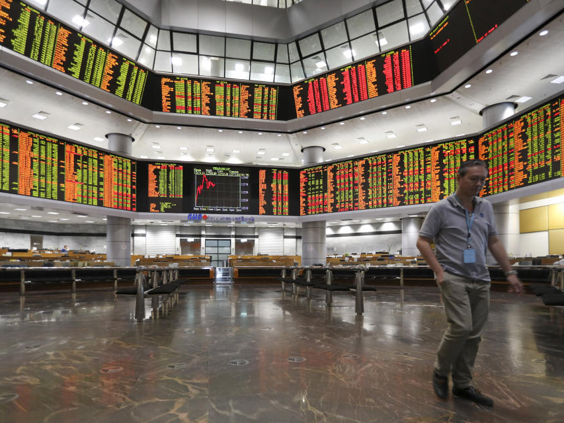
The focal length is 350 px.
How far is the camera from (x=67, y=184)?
38.3 ft

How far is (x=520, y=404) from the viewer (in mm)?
2200

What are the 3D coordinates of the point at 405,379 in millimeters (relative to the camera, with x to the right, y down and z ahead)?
(925, 1257, 2656)

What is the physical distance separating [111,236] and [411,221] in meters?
13.6

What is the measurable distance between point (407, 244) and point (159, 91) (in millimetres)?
13191

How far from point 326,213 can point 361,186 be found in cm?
181

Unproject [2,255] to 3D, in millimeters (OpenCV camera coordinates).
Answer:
(-8569, 1349, 10531)

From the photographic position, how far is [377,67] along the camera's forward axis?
12.5 metres

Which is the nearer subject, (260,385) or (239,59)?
(260,385)

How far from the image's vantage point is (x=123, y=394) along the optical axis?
2309 mm

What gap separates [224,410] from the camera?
6.79 ft

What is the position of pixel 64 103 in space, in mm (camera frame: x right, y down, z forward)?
(-7569, -3761, 11989)

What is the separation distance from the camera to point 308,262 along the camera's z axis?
50.5 feet

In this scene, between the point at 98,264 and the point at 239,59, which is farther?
the point at 239,59

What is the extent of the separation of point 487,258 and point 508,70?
615 cm

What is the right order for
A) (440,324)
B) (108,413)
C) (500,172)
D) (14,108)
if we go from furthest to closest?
1. (14,108)
2. (500,172)
3. (440,324)
4. (108,413)

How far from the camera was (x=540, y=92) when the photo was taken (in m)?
11.8

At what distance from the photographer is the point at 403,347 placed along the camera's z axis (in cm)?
364

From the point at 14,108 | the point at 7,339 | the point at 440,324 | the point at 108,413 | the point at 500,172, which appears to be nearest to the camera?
the point at 108,413

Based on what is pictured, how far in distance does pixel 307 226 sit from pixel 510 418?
13.5 metres

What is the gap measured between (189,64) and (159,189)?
226 inches

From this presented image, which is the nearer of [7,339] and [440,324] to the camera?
[7,339]

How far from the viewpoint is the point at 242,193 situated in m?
14.9
